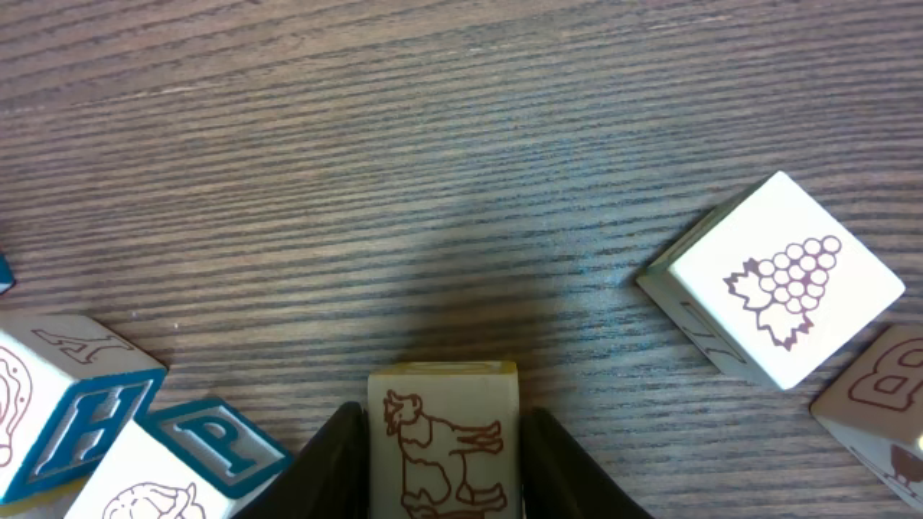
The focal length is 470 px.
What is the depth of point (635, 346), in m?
0.12
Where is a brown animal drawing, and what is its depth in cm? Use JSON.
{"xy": [443, 450], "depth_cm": 8.3}
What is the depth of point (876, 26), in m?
0.12
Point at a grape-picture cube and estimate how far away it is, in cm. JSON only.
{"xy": [779, 281], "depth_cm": 8.6}
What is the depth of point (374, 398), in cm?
8.6
